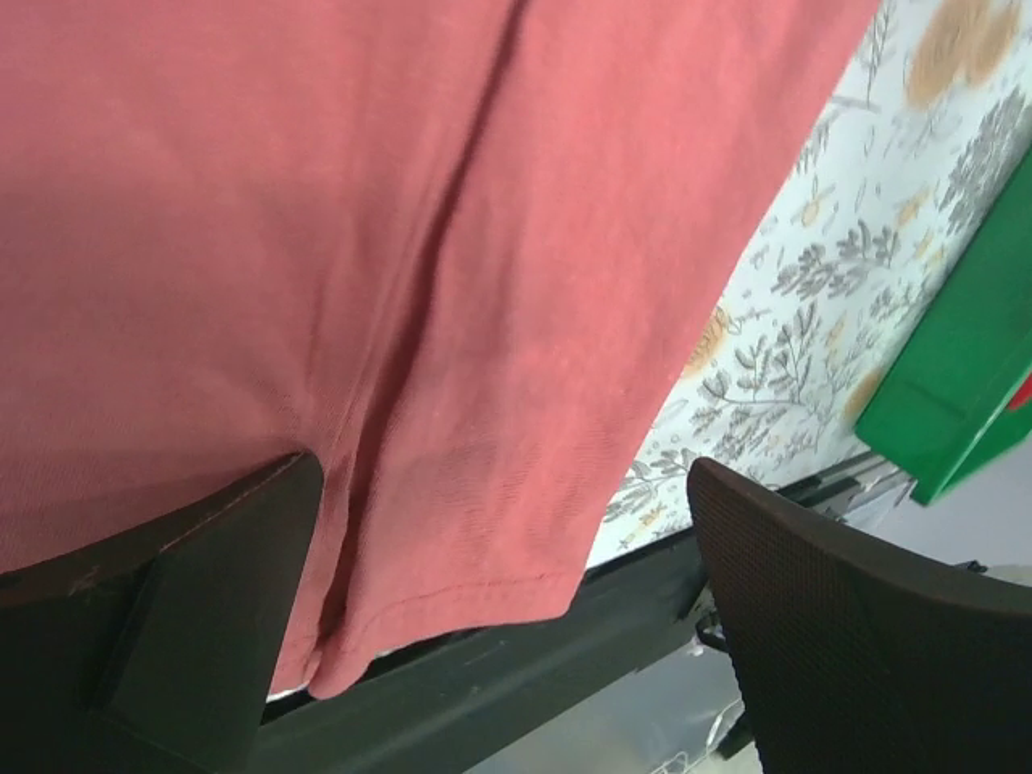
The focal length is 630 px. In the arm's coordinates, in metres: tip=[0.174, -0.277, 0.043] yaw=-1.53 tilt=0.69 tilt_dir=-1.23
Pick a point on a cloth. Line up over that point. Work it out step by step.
Cloth: at (416, 242)
Where the gripper would land: (439, 413)
Gap right in the picture: about 0.000 m
Gap up in the picture: about 0.047 m
Picture right, in the arm's axes = (cos(yaw), sin(yaw)) = (cos(-1.53), sin(-1.53)) = (0.041, -0.999)
Picture up, in the arm's axes = (-sin(yaw), cos(yaw)) = (0.999, 0.041)
Move = gap right * picture right + gap up * picture up = 0.000 * (0.041, -0.999) + 0.047 * (0.999, 0.041) = (0.047, 0.002) m
Goal = tip + move = (0.174, -0.277) + (0.047, 0.002) = (0.221, -0.275) m
Length of the move = sqrt(0.047^2 + 0.002^2) = 0.047 m
Lined up to begin with (within 0.02 m)? 0.047 >= 0.02, so no
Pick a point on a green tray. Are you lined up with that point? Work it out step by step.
Green tray: at (937, 418)
Where the gripper would land: (439, 413)
Gap right in the picture: about 0.314 m
Gap up in the picture: about -0.140 m
Picture right, in the arm's axes = (cos(yaw), sin(yaw)) = (cos(-1.53), sin(-1.53)) = (0.041, -0.999)
Picture up, in the arm's axes = (-sin(yaw), cos(yaw)) = (0.999, 0.041)
Move = gap right * picture right + gap up * picture up = 0.314 * (0.041, -0.999) + (-0.140) * (0.999, 0.041) = (-0.127, -0.319) m
Goal = tip + move = (0.174, -0.277) + (-0.127, -0.319) = (0.047, -0.596) m
Length of the move = sqrt((-0.127)^2 + (-0.319)^2) = 0.343 m
Lined up (within 0.02 m)? 0.343 >= 0.02, so no
